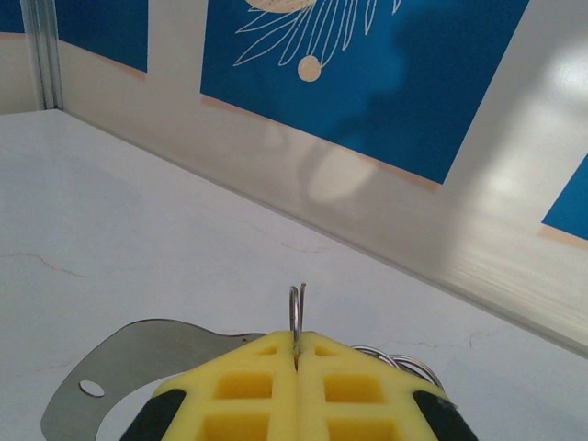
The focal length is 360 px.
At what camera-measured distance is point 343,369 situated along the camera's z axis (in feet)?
0.234

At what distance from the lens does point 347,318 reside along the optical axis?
1.337 ft

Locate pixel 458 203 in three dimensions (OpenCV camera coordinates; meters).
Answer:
(0.221, -0.023, 0.477)

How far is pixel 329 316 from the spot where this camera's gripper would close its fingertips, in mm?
320

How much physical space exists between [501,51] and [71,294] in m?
0.524

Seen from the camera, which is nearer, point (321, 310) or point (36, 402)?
point (36, 402)

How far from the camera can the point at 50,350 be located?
0.298 meters

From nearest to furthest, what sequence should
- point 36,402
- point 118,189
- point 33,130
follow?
1. point 36,402
2. point 118,189
3. point 33,130

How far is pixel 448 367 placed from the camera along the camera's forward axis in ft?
1.237

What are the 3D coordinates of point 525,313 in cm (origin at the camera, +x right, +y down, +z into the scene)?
(31.8, 12.7, 48.6)

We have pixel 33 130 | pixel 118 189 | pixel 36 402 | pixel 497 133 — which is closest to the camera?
pixel 36 402

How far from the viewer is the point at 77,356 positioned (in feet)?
0.980

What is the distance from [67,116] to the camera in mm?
727

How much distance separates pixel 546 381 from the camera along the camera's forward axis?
0.388m

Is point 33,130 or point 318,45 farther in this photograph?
point 33,130

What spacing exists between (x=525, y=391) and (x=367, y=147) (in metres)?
0.341

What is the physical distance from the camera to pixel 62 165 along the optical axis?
1.828 feet

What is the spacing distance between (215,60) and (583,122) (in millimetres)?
500

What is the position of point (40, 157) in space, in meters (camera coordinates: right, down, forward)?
(-0.397, -0.099, 0.565)

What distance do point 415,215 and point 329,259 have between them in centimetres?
13.9

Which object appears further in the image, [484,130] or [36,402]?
[484,130]

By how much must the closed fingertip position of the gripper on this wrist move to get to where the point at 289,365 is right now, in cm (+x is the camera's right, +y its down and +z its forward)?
(-0.2, -0.4, -2.1)

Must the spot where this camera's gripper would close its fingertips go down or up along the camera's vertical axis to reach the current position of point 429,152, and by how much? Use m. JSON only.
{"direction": "up", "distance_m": 0.122}

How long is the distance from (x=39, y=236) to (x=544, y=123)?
1.937ft

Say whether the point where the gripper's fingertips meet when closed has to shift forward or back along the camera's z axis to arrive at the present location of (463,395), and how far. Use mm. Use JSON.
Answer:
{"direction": "forward", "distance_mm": 256}

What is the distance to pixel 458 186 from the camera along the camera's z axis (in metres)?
0.470

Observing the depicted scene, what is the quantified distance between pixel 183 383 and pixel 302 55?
0.513 metres
